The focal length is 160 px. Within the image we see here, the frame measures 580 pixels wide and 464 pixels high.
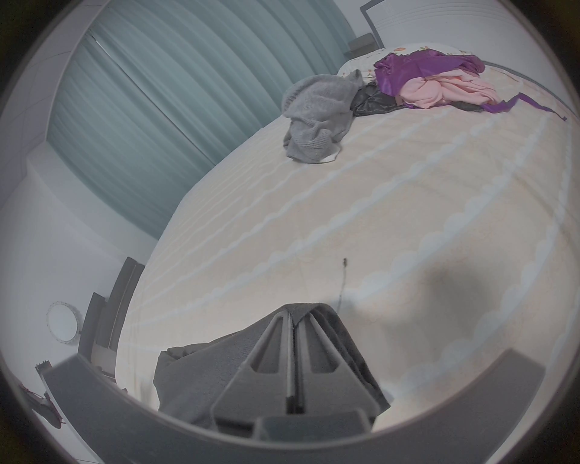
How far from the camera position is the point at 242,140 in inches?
49.85

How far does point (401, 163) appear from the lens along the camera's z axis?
155 millimetres

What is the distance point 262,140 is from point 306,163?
1.631ft

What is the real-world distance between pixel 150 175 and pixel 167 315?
1811mm

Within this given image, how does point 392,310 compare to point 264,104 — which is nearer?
point 392,310

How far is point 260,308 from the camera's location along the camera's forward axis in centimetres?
15.5

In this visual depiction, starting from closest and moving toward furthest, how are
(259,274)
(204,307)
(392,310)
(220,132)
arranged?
1. (392,310)
2. (259,274)
3. (204,307)
4. (220,132)

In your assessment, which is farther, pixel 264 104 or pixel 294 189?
pixel 264 104

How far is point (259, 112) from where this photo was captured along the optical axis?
3.641ft

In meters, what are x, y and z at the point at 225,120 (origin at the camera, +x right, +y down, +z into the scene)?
(-0.550, -0.952, 1.112)

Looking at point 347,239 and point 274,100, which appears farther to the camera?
point 274,100

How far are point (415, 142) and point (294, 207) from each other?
195 millimetres

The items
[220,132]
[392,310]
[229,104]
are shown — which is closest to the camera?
[392,310]

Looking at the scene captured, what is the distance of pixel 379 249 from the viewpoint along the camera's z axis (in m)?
0.123

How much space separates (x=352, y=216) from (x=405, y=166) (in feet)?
0.303

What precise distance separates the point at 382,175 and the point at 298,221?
118 mm

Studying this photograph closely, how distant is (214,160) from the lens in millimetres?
1352

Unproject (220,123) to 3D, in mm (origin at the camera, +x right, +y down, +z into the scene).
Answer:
(-599, -941, 1118)

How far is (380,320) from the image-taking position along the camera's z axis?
0.094m

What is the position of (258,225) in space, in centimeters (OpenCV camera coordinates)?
(-5.0, -1.0, 24.4)

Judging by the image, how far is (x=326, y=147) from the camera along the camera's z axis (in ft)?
0.741

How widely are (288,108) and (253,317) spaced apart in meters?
0.364

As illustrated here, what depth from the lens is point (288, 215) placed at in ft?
0.710
